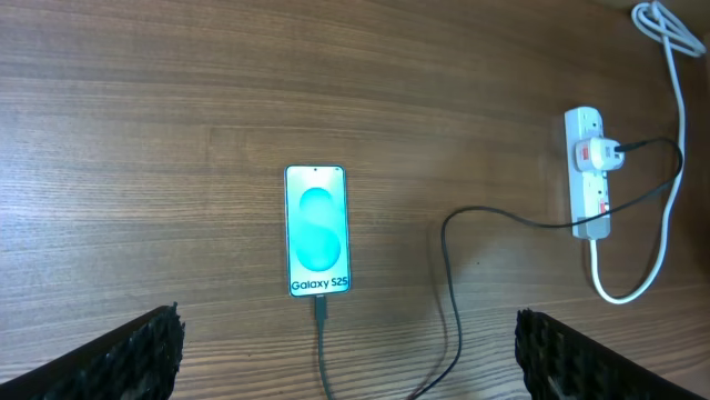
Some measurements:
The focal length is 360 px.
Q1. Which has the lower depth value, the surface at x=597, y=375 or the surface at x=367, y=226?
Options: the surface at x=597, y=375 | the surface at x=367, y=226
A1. the surface at x=597, y=375

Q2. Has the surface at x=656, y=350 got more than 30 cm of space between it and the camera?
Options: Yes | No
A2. Yes

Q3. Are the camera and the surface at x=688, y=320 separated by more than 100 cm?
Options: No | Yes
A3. No

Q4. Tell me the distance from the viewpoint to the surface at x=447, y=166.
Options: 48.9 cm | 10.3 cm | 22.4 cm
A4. 48.9 cm

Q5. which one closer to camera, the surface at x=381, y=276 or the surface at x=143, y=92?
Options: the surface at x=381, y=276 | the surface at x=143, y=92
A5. the surface at x=143, y=92

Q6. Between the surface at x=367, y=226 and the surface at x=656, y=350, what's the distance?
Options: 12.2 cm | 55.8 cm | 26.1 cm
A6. 55.8 cm

